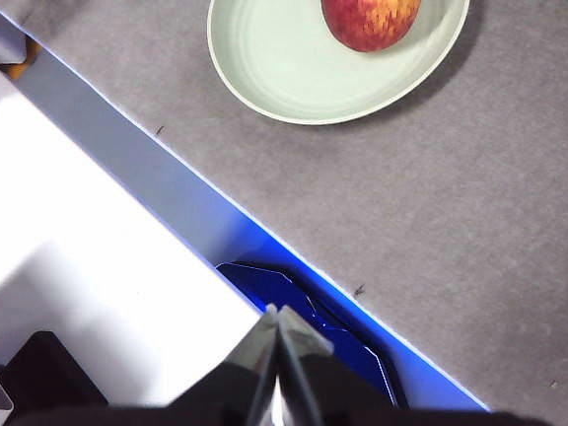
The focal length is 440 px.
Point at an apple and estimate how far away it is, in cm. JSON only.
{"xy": [370, 20], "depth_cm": 29.7}
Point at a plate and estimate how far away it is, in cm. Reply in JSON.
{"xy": [291, 59], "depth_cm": 36.5}
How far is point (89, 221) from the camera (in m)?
0.389
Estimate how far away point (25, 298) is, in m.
0.391
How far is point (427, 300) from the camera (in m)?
0.298
